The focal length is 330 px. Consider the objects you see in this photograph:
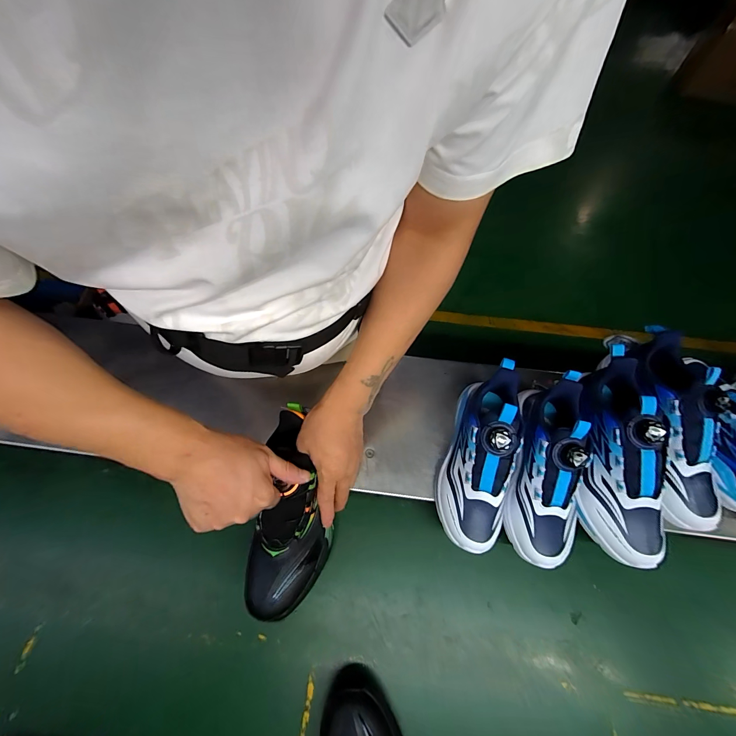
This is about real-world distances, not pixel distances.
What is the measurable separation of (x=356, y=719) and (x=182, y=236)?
1.664ft

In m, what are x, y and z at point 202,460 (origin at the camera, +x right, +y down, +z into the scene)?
(-0.157, 0.088, 0.311)

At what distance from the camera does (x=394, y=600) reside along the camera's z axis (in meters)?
0.449

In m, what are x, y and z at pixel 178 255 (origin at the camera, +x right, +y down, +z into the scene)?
(-0.134, -0.080, 0.233)

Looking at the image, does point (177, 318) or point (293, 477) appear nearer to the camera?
point (177, 318)

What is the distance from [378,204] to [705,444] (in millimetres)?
526

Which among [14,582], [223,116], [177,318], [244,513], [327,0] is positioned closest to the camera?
[327,0]

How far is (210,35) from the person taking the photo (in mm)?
129

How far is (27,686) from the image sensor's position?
0.410m

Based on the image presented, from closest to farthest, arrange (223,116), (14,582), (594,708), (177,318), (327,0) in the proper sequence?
(327,0) < (223,116) < (177,318) < (594,708) < (14,582)

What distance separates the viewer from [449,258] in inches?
13.55

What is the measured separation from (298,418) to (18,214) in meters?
0.298

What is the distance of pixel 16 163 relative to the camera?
15.3 cm

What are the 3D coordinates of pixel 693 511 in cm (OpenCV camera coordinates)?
(43.4, 19.1, 43.7)

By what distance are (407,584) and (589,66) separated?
0.572 m

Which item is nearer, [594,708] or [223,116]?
[223,116]

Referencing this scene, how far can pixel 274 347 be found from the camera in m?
0.317

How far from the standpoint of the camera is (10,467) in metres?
0.500

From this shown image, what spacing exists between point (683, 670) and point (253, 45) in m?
0.750

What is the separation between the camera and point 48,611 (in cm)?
44.6

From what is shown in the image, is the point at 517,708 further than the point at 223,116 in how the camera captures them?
Yes

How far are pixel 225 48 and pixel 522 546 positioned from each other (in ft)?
1.763

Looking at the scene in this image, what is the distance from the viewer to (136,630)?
1.418 feet
